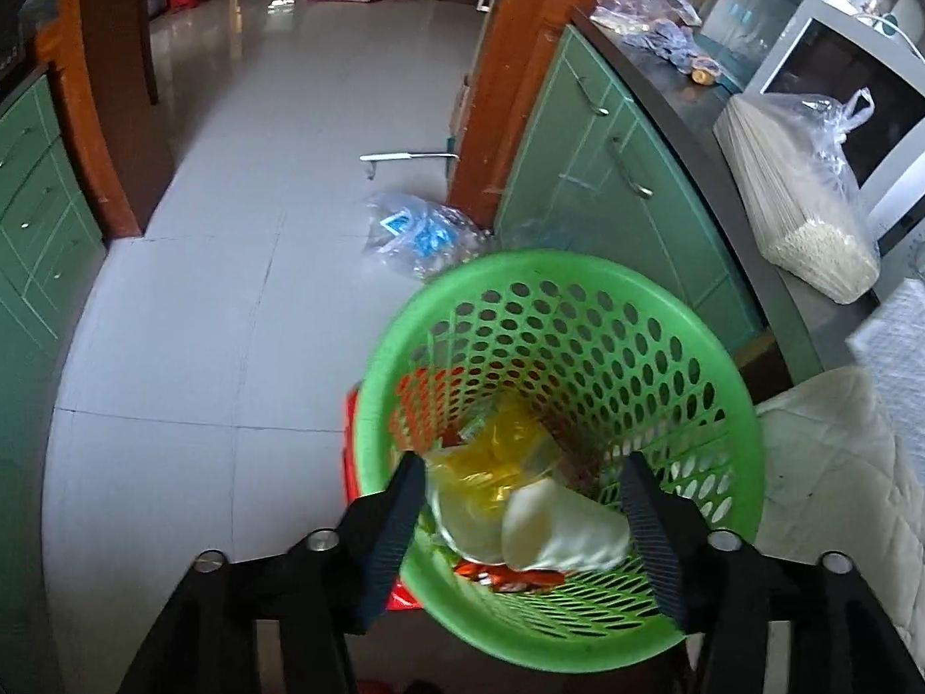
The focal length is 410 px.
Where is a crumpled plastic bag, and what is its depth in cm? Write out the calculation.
Pixel: (420, 232)
Opposite edges: (411, 276), (436, 202)
Size in pixels = √((436 - 411)² + (276 - 202)²) = 78 px
True size ≈ 20.8 cm
Distance from the camera = focal length · true size / size in pixels = 410 · 20.8 / 78 = 109.3 cm
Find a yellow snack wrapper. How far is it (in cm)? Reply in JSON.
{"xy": [492, 458], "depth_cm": 32.6}
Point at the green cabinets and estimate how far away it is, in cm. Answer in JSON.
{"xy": [600, 145], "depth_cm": 54.3}
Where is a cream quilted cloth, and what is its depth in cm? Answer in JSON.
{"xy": [853, 458], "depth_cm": 19.9}
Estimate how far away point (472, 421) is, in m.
0.364
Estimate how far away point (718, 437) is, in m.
0.282
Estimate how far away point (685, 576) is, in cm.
6.5
